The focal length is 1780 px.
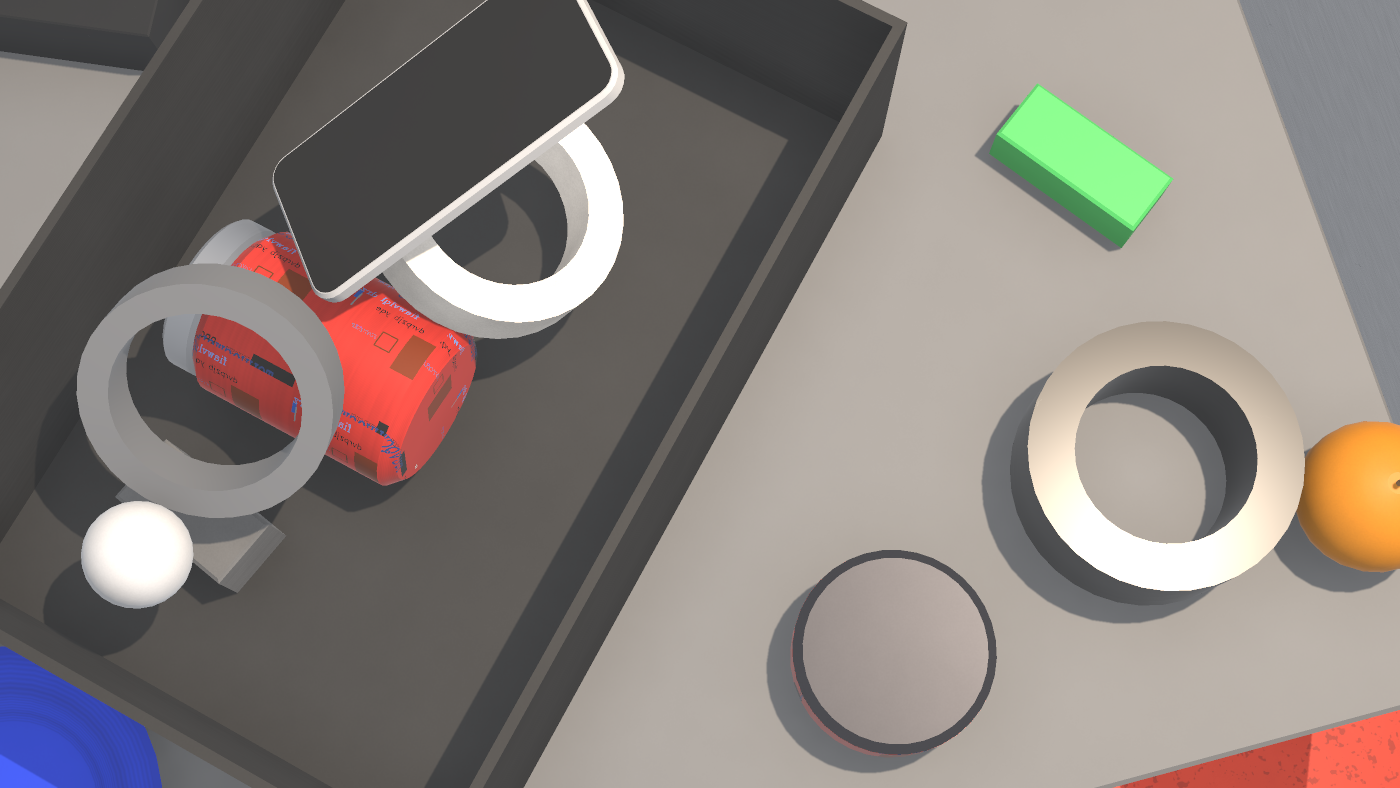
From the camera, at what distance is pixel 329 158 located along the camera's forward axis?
723 millimetres

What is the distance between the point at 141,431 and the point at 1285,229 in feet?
1.679

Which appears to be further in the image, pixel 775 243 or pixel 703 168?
pixel 703 168

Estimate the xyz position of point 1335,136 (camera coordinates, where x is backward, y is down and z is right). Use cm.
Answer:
(-104.0, -15.0, 37.0)

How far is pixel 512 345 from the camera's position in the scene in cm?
80.6

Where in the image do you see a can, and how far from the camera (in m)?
(893, 653), 0.739 m

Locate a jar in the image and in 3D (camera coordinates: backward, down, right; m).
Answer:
(373, 344), at (-0.728, -0.020, -0.133)

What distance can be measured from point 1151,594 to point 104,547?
424mm

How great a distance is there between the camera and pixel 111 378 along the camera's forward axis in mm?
701

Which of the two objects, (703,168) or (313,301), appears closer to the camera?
(313,301)

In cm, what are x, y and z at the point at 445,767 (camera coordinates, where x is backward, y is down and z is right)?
(-76.2, 16.0, -10.9)

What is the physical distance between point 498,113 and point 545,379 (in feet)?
0.498

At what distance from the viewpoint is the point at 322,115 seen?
0.834 m

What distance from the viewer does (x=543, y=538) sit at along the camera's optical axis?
78.5 cm

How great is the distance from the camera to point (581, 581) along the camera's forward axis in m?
0.780

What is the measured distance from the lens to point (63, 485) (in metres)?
0.793

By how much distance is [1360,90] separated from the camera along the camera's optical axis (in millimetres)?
993

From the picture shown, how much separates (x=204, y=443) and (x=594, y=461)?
17.5 centimetres

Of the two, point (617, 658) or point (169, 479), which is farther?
point (617, 658)
